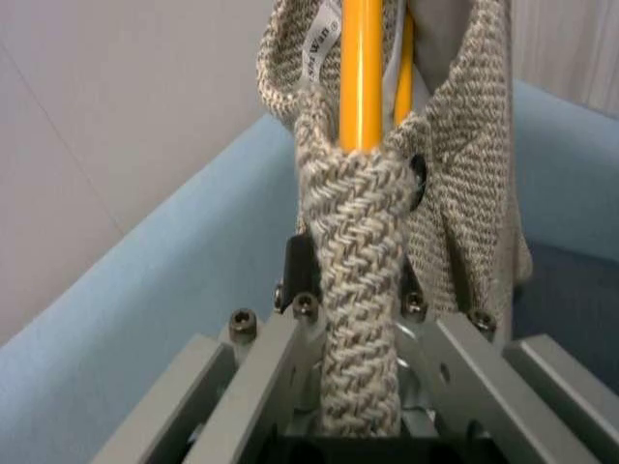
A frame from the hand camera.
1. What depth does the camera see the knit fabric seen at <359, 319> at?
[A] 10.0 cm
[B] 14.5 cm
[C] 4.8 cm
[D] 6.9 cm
A
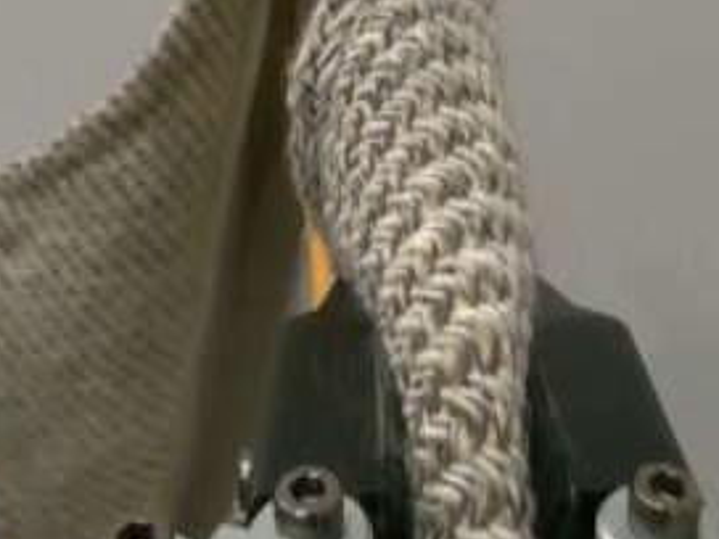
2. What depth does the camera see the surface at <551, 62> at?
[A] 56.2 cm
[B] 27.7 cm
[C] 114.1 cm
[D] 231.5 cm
A
